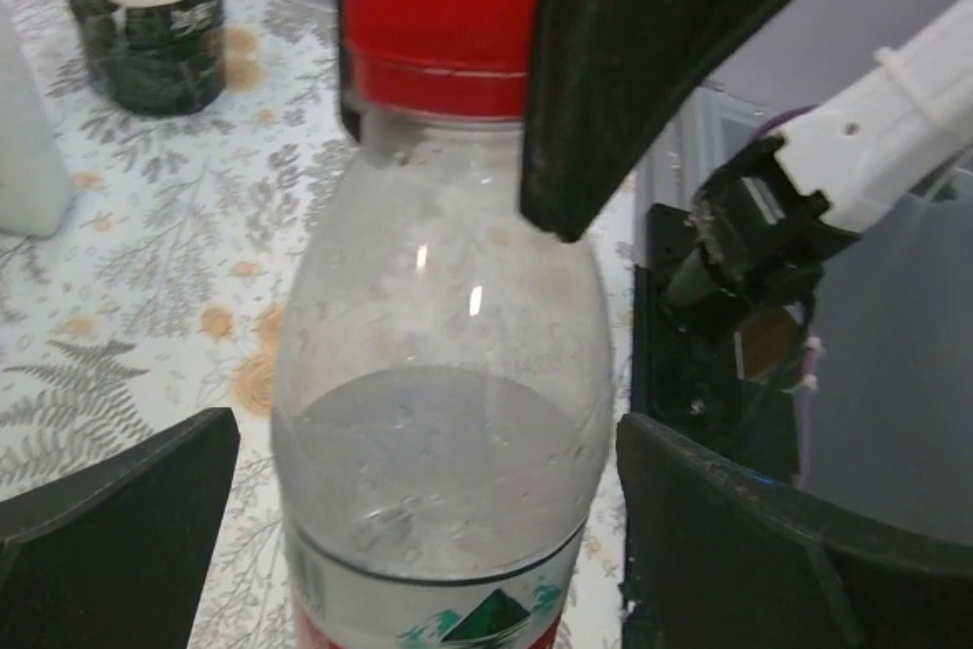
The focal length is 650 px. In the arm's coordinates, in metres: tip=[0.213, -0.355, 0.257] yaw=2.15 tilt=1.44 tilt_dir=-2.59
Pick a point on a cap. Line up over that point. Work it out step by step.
Cap: pixel (437, 14)
Spot straight below the gripper: (424, 425)
Offset right in the image: about -0.018 m
Offset up in the image: about 0.008 m
Image right, in the arm's axes = (cos(yaw), sin(yaw)) = (cos(2.15), sin(2.15)) = (-0.547, 0.837)
Image up, in the arm's axes = (-sin(yaw), cos(yaw)) = (-0.837, -0.547)
Move = offset right * image right + offset up * image up = -0.018 * (-0.547, 0.837) + 0.008 * (-0.837, -0.547) = (0.003, -0.019) m
New position = tip + move = (0.213, -0.355) + (0.003, -0.019) = (0.216, -0.374) m
Distance to move = sqrt(0.003^2 + (-0.019)^2) = 0.019 m
Lined up before the move (within 0.02 m)? 0.019 < 0.02, so yes
